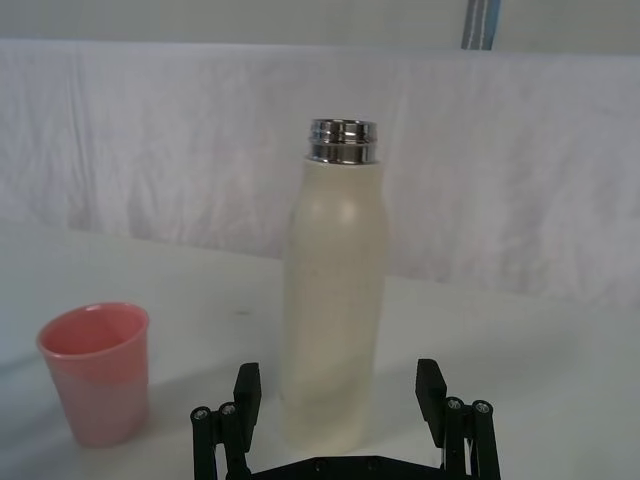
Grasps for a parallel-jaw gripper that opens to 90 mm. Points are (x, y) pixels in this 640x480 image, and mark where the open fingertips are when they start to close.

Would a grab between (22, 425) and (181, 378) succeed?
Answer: No

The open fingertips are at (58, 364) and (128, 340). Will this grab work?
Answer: No

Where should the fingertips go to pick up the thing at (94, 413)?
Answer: [[25, 380], [166, 343]]

